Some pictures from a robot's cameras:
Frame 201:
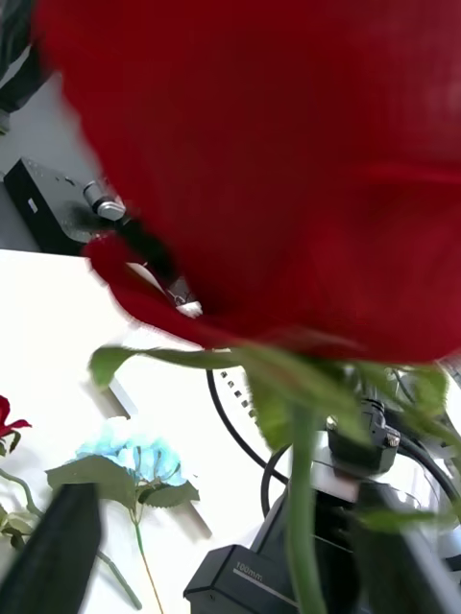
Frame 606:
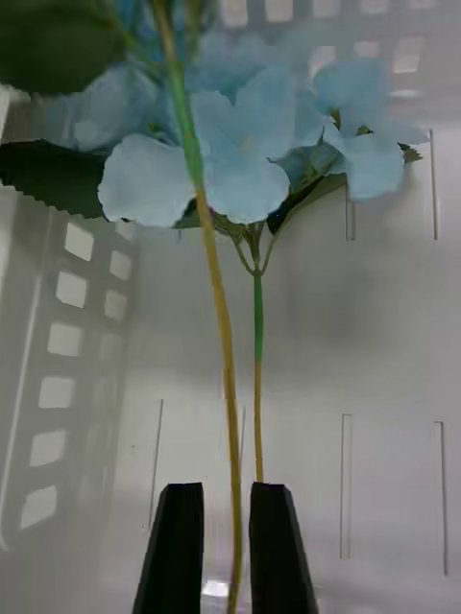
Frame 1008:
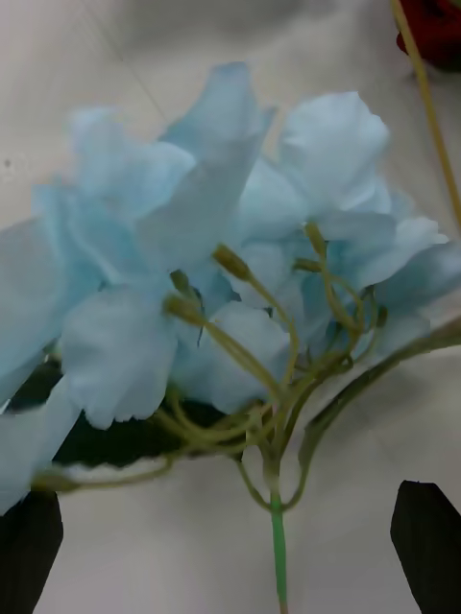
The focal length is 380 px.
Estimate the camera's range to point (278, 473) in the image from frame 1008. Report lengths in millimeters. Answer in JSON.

{"result_mm": 118}

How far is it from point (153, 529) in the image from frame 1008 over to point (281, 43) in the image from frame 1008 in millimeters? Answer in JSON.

{"result_mm": 227}

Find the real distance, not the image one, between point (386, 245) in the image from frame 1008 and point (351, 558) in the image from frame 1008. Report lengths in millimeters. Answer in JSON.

{"result_mm": 134}

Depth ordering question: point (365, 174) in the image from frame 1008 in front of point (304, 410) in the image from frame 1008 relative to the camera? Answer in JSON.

{"result": true}

